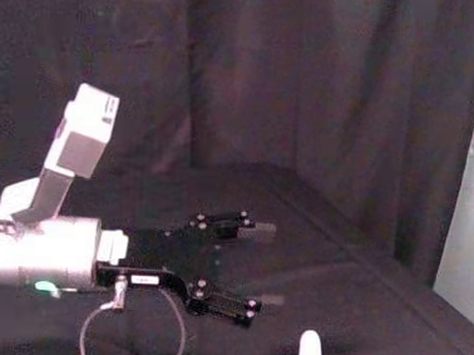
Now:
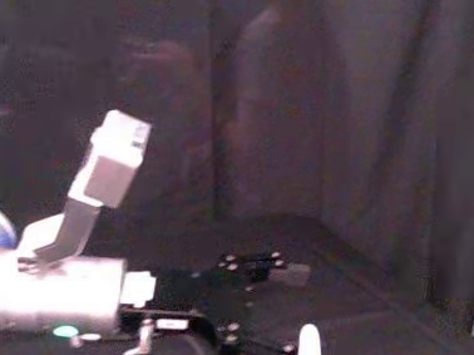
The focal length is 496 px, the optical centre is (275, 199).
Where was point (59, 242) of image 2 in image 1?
[35, 207]
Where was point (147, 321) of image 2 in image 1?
[121, 277]
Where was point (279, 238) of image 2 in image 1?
[251, 189]
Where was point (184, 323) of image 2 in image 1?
[156, 278]
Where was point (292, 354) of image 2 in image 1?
[256, 308]
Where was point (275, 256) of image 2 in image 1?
[244, 215]
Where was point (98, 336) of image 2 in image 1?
[75, 289]
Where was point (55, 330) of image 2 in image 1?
[36, 285]
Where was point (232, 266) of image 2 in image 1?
[202, 225]
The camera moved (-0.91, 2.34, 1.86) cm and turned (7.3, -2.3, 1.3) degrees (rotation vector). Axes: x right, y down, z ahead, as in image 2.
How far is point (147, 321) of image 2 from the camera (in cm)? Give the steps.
Same point in image 1: (121, 277)
Lens distortion: small
Corrected for the turn = (121, 277) rotated by (-7.3, 2.3, -1.3) degrees = (141, 345)
Shift in y = 345 - 321 = 24 px
Pixels from centre = 345 - 199 = 146 px
Depth = (focal length * move down - pixels from centre * move ahead) / shift = (496 * 2.34 - 146 * 1.86) / 24 = (1160.64 - 271.56) / 24 = 889.08 / 24 = 37.0 cm
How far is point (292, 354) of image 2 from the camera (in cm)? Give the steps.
Same point in image 1: (256, 308)
Lens distortion: small
Corrected for the turn = (256, 308) rotated by (-7.3, 2.3, -1.3) degrees = (279, 377)
Shift in y = 377 - 354 = 23 px
Pixels from centre = 377 - 199 = 178 px
Depth = (focal length * move down - pixels from centre * move ahead) / shift = (496 * 2.34 - 178 * 1.86) / 23 = (1160.64 - 331.08) / 23 = 829.56 / 23 = 36.1 cm
